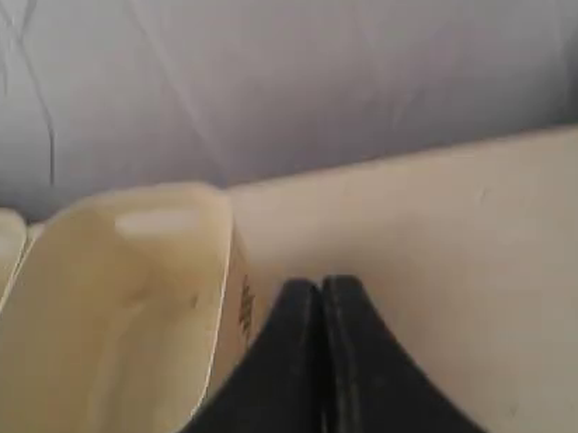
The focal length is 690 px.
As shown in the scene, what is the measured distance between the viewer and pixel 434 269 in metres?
0.664

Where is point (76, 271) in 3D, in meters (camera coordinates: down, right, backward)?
(0.049, -0.193, -0.648)

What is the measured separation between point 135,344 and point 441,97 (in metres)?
0.459

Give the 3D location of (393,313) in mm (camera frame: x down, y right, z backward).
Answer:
(88, 96, -641)

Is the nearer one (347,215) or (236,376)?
(236,376)

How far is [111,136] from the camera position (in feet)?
3.007

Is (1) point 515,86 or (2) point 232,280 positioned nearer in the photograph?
(2) point 232,280

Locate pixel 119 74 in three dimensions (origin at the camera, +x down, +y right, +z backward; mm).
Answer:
(-172, -206, -838)

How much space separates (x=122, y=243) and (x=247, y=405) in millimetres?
604

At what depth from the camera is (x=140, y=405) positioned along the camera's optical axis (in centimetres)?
63.2

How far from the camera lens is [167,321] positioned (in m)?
0.691

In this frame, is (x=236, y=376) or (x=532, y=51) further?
(x=532, y=51)

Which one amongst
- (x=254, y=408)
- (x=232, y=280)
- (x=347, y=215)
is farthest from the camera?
(x=347, y=215)

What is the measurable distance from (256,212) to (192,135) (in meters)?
0.190

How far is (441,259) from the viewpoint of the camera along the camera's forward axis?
2.197 ft

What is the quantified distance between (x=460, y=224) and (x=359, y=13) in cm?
26.2

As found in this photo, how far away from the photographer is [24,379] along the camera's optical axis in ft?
1.864

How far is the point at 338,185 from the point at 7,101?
436mm

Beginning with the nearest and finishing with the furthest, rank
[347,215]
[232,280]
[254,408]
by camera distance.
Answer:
[254,408], [232,280], [347,215]

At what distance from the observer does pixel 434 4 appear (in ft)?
2.448

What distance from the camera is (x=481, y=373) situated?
0.580m

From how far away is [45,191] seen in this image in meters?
1.005

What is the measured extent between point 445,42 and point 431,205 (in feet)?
0.665
